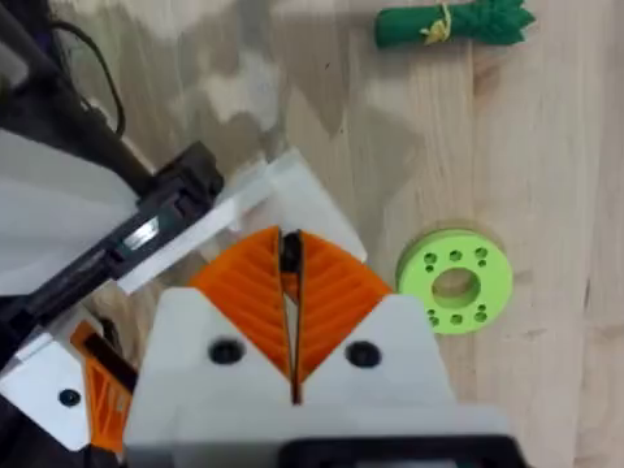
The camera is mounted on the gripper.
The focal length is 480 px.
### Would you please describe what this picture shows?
A wrist-style camera looks down past a white gripper with orange ribbed fingers at a light wooden table holding a round green part with holes and a dark green bundle with a yellow tie, with other robot hardware at the left.

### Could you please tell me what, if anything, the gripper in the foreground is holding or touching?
The orange fingers are nearly closed around a small dark item, though it is too blurry to say what it is or whether it is firmly held.

### Ranking point <451, 169> and the vegetable at <454, 25> by distance from the camera, which comes out farther?
Point <451, 169>

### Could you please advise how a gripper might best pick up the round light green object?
It would be sensible to grip it by opposite sides of its outer rim, or to place one finger in the central hole and the other outside the rim.

### Compared with point <402, 217>, is the spot at <164, 209> farther from the camera? Write 1 for yes and 0 for no.
0

